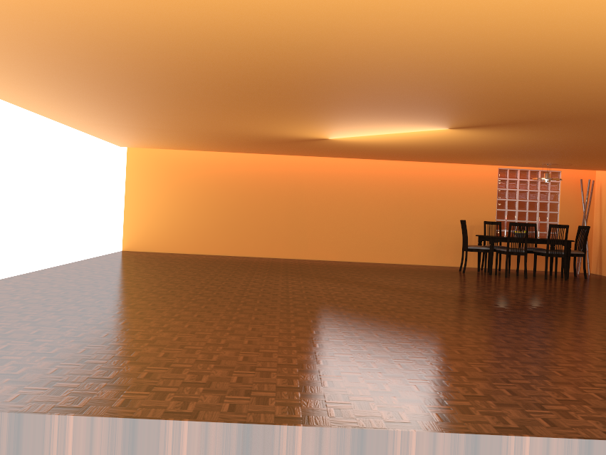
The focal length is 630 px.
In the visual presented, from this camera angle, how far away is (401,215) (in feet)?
35.3

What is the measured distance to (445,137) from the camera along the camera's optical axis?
719 cm

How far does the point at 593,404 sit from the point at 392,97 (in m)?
2.79

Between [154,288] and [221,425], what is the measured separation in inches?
151

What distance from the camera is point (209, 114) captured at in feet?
20.4

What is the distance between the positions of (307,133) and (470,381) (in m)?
4.63

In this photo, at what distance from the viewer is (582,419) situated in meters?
2.61

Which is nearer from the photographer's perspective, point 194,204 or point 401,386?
point 401,386

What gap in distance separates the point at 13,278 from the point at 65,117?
6.16ft

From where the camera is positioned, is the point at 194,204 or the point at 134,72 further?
the point at 194,204

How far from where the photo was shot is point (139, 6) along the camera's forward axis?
2.92m

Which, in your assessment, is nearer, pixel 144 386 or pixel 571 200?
pixel 144 386

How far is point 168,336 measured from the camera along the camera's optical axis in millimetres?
3802

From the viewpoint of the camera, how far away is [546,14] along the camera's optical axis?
110 inches

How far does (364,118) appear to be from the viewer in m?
6.04

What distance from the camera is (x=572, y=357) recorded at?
12.5 ft

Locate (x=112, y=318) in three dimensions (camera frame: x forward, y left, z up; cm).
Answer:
(432, 130, -62)

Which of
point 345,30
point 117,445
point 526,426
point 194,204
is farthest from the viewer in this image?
point 194,204

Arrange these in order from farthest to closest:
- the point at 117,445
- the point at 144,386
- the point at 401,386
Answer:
the point at 401,386 → the point at 144,386 → the point at 117,445

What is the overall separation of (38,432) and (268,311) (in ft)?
9.03

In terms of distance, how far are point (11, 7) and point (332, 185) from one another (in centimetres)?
795

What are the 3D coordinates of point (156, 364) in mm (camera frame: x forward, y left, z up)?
(3137, 728, -676)

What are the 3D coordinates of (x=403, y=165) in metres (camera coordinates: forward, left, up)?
(10.75, -1.71, 1.06)
